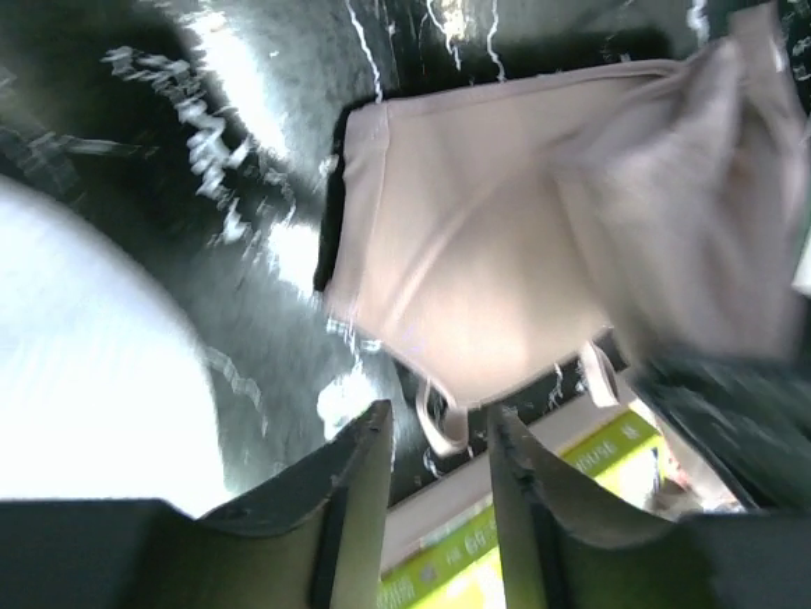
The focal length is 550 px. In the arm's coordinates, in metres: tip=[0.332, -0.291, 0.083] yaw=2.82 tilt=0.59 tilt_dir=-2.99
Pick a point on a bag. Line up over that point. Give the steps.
Bag: pixel (489, 238)
Where the gripper would land: (344, 296)
Gap right in the image: about 0.060 m
Gap up in the image: about 0.012 m
Image right, in the arm's axes = (cos(yaw), sin(yaw)) = (cos(2.82), sin(2.82)) = (-0.949, 0.316)
Image up, in the arm's axes = (-sin(yaw), cos(yaw)) = (-0.316, -0.949)
Move = gap right * image right + gap up * image up = 0.060 * (-0.949, 0.316) + 0.012 * (-0.316, -0.949) = (-0.061, 0.008) m
Target = tip + move = (0.332, -0.291) + (-0.061, 0.008) = (0.271, -0.283) m
Distance to move = sqrt((-0.061)^2 + 0.008^2) = 0.062 m
Lined up before the move (within 0.02 m)? 0.062 >= 0.02, so no
